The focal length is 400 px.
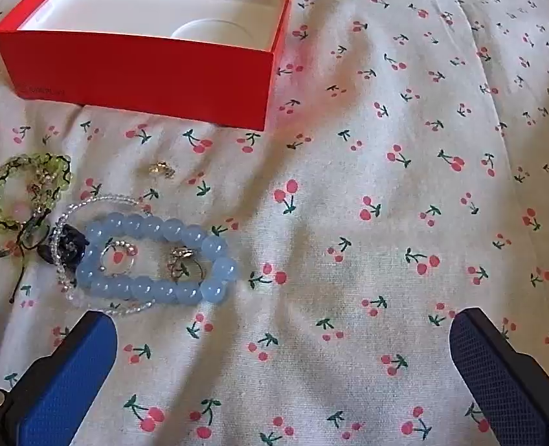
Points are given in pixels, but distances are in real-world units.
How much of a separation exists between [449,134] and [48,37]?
0.819 feet

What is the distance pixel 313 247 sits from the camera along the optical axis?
0.192m

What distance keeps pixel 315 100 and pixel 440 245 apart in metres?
0.115

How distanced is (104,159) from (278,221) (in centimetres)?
10.3

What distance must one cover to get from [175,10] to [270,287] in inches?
7.07

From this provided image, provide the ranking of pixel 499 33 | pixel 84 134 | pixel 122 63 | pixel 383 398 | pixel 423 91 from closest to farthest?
pixel 383 398 < pixel 122 63 < pixel 84 134 < pixel 423 91 < pixel 499 33

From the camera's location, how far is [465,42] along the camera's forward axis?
279mm

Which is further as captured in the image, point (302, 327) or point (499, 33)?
point (499, 33)

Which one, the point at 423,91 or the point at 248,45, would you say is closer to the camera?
the point at 248,45

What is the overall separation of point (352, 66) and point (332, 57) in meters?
0.018

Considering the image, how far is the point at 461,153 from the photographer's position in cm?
22.8

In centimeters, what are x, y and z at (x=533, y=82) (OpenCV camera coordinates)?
(21.6, -11.4, 26.6)

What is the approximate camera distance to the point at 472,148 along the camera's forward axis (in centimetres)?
23.1

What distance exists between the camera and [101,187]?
201 millimetres

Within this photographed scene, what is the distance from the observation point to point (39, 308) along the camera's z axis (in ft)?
0.548

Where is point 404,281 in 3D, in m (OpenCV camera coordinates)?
(0.064, 0.029, 0.187)

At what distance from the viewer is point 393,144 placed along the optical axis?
229mm

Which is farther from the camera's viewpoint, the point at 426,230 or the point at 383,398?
the point at 426,230

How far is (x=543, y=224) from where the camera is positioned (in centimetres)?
20.9

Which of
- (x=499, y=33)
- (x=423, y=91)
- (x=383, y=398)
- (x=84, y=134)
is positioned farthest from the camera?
(x=499, y=33)

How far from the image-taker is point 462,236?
7.94 inches

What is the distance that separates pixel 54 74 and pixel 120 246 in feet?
0.382

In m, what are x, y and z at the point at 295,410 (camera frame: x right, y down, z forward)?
(0.008, 0.078, 0.153)
